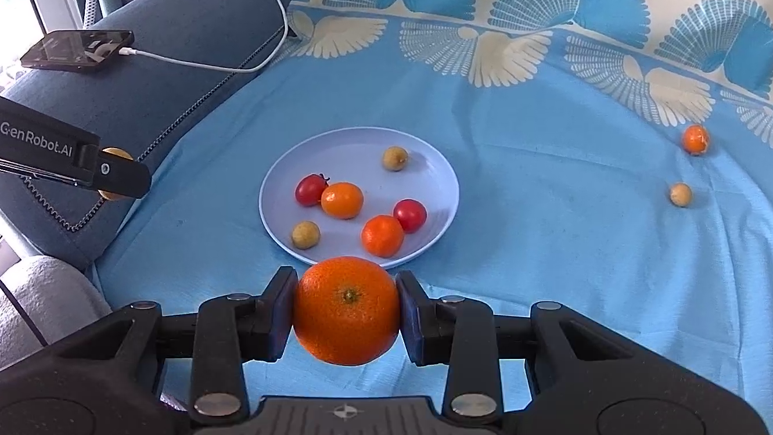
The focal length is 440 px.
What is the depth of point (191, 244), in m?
0.412
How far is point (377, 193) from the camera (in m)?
0.439
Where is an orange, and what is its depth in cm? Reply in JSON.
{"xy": [345, 311], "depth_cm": 11.4}
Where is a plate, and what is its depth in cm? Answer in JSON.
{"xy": [427, 165], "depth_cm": 44.9}
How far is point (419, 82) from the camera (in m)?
0.573
